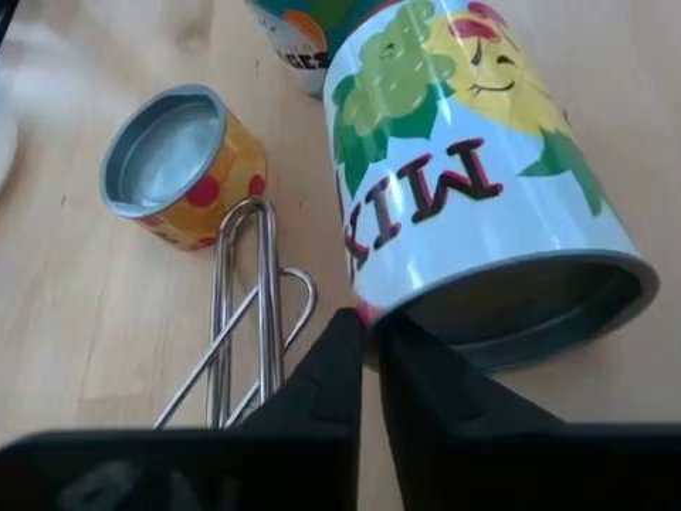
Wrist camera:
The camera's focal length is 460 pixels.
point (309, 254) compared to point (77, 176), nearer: Point (309, 254)
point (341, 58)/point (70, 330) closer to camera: Point (341, 58)
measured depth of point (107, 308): 21 centimetres
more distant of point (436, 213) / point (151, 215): Point (151, 215)
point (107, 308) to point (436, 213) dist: 17 centimetres
